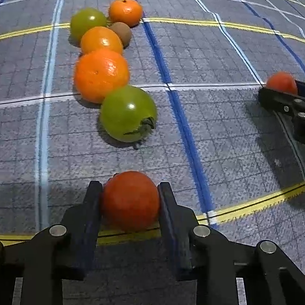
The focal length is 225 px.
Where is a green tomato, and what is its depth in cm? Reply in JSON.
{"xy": [128, 114], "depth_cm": 13.2}
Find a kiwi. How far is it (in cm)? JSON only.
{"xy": [121, 32], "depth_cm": 19.5}
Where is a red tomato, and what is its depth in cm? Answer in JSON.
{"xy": [130, 200], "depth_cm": 9.8}
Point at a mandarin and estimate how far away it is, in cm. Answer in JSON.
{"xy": [126, 11], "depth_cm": 21.5}
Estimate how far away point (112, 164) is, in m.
0.146
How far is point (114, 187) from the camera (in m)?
0.103
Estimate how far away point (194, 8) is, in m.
0.277
